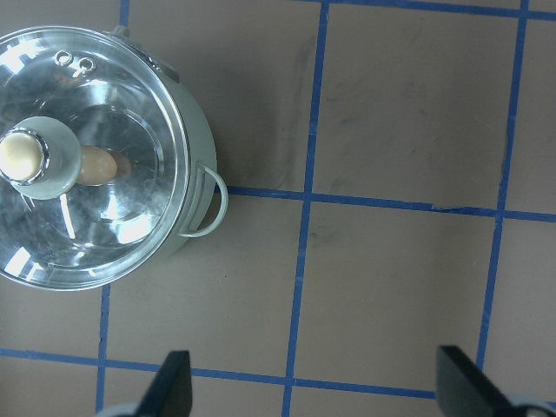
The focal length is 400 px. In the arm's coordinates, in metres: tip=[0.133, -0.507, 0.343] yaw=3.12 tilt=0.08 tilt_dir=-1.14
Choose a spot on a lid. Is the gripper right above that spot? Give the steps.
Lid: at (95, 165)
Spot straight below the gripper: (300, 249)
Gap right in the image ≈ -0.211 m
Gap up in the image ≈ 0.100 m
Image right, in the arm's axes = (cos(yaw), sin(yaw)) = (cos(3.12), sin(3.12)) = (-1.000, 0.022)
Image up, in the arm's axes = (-sin(yaw), cos(yaw)) = (-0.022, -1.000)
Move = gap right · image right + gap up · image up = -0.211 · (-1.000, 0.022) + 0.100 · (-0.022, -1.000) = (0.209, -0.105) m
New position = tip + move = (0.133, -0.507) + (0.209, -0.105) = (0.342, -0.612) m
Length of the move = √(0.209² + (-0.105)²) = 0.234 m
Lined up (within 0.02 m)? 0.234 ≥ 0.02, so no
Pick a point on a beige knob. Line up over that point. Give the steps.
Beige knob: at (22, 155)
Spot straight below the gripper: (300, 249)
Gap right in the image ≈ -0.211 m
Gap up in the image ≈ 0.098 m
Image right, in the arm's axes = (cos(yaw), sin(yaw)) = (cos(3.12), sin(3.12)) = (-1.000, 0.022)
Image up, in the arm's axes = (-sin(yaw), cos(yaw)) = (-0.022, -1.000)
Move = gap right · image right + gap up · image up = -0.211 · (-1.000, 0.022) + 0.098 · (-0.022, -1.000) = (0.209, -0.103) m
New position = tip + move = (0.133, -0.507) + (0.209, -0.103) = (0.342, -0.610) m
Length of the move = √(0.209² + (-0.103)²) = 0.233 m
Lined up to begin with (within 0.02 m)? 0.233 ≥ 0.02, so no
